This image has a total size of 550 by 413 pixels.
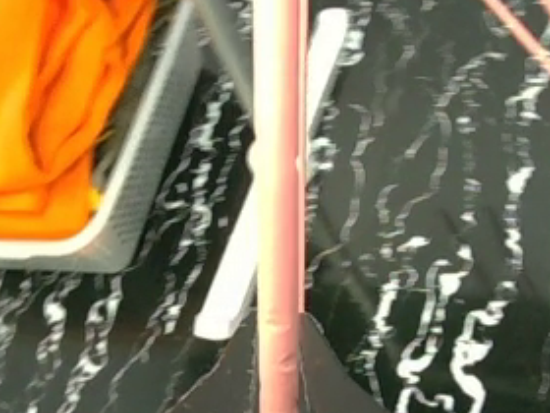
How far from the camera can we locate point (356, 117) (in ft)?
2.418

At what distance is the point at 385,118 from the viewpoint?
2.372 feet

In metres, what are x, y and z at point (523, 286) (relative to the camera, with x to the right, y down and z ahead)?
(0.190, 0.061, 0.583)

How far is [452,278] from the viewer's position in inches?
23.88

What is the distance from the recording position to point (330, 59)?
76.7 centimetres

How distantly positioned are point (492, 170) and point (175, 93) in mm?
316

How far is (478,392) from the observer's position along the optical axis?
0.548m

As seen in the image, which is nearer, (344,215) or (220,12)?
(220,12)

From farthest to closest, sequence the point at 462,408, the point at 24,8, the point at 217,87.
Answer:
the point at 217,87
the point at 24,8
the point at 462,408

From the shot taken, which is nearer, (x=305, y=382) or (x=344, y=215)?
(x=305, y=382)

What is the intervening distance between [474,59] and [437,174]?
13.5 centimetres

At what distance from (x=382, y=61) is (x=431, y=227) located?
0.206 m

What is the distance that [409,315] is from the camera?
0.601 metres

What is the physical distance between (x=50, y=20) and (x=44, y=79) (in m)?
0.057

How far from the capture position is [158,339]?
2.194 feet

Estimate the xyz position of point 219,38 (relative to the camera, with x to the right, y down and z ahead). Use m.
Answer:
(-0.042, -0.127, 0.587)

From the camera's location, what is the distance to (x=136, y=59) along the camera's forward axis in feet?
2.266

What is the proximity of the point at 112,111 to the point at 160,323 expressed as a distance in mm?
190

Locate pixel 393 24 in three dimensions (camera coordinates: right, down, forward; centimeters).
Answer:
(12.2, -18.6, 79.1)

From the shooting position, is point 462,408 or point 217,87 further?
point 217,87

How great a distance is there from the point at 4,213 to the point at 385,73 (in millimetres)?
378

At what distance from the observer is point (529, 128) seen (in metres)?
0.663

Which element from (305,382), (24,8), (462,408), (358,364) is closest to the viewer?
(305,382)
